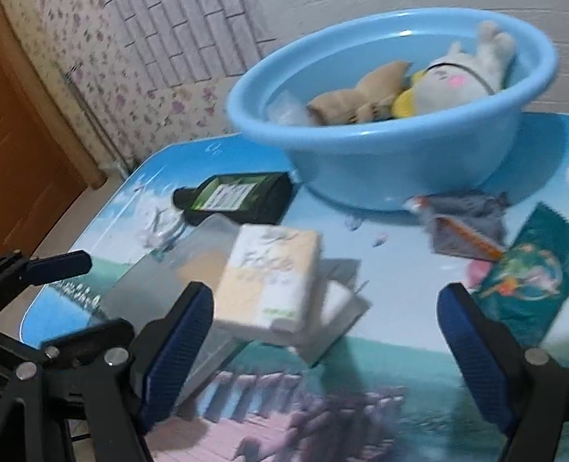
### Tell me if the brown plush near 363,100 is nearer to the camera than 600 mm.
Yes.

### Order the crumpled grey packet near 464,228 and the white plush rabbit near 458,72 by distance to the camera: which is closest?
The crumpled grey packet.

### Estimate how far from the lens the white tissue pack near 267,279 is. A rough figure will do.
Roughly 171 mm.

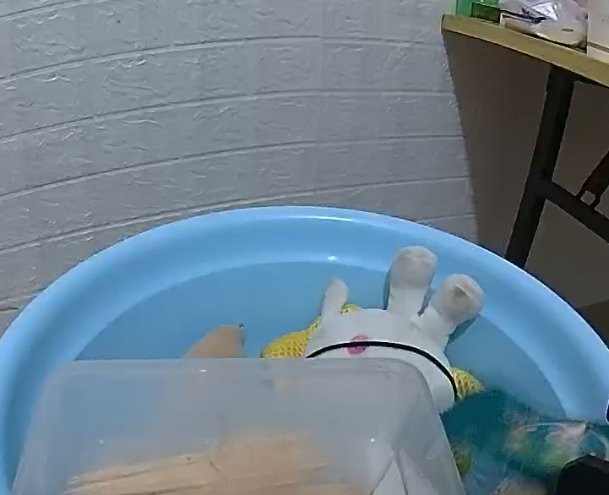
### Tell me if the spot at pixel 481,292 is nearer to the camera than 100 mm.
No.

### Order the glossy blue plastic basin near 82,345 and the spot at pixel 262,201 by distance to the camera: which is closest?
The glossy blue plastic basin near 82,345.

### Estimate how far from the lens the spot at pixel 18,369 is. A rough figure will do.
Roughly 171 mm.

